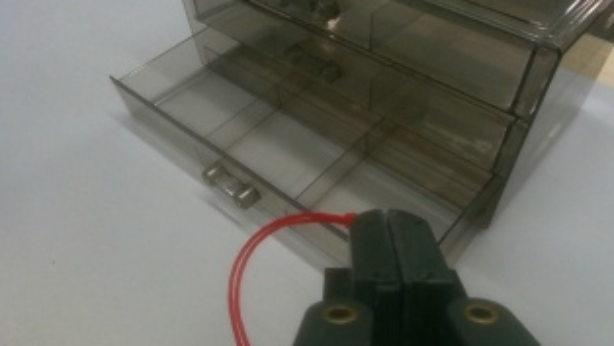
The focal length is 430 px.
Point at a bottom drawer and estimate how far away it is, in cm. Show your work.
Location: (296, 151)
Edge pixels: (271, 213), (328, 90)
Span in pixels = sqrt((328 - 271)^2 + (213 - 90)^2) = 136 px
Physical span ≈ 7.7 cm
Distance from the camera = focal length * physical span / span in pixels = 430 * 7.7 / 136 = 24.3 cm
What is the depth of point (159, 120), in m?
0.25
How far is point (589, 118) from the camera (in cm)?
27.5
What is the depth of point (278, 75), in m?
0.26
